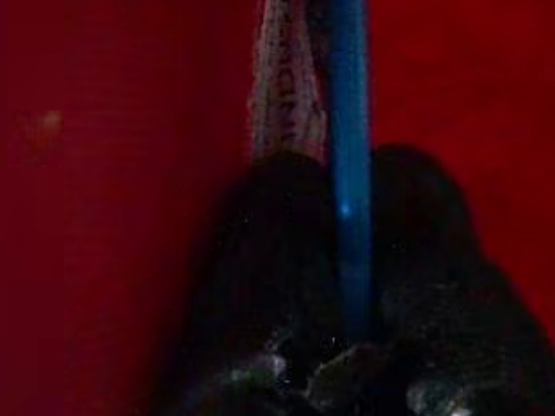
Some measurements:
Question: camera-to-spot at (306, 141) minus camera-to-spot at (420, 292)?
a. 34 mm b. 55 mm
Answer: a

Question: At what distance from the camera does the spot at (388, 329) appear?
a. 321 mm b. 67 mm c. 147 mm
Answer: b

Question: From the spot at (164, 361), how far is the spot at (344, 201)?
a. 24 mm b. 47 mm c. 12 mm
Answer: a

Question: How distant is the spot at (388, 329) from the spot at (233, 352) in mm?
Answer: 15 mm

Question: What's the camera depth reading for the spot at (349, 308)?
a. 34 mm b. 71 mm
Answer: b

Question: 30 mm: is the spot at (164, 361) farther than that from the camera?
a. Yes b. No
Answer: a

